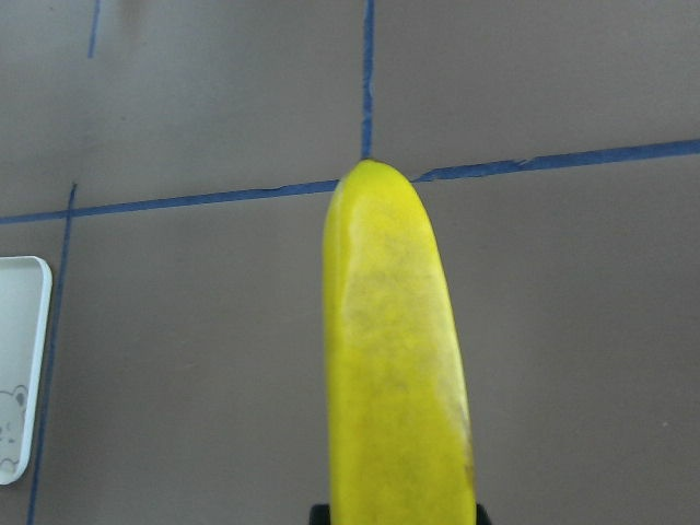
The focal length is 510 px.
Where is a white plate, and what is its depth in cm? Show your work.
Pixel: (25, 276)
Edge pixels: (25, 257), (25, 467)
Apparent size = 467 - 257 = 210 px
Real size: about 25.2 cm
Distance from the camera = focal length * real size / apparent size = 510 * 25.2 / 210 = 61.2 cm
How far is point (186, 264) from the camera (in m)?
0.520
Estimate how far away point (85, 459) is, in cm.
54.2
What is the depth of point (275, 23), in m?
0.516
